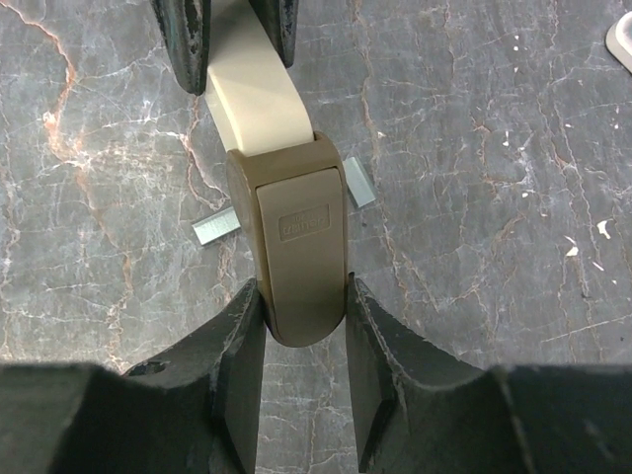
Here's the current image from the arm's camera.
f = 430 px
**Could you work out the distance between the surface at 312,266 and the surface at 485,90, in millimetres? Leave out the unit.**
186

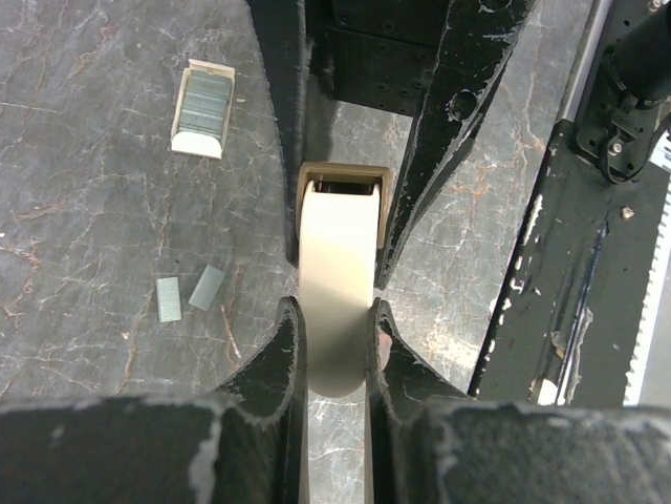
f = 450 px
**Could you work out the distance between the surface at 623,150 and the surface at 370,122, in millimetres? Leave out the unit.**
218

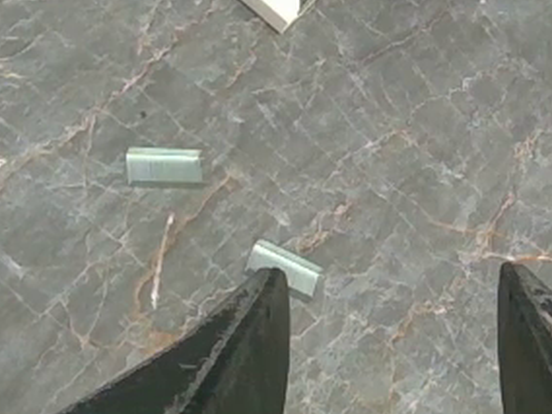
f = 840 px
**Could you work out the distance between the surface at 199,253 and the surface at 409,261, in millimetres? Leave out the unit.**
84

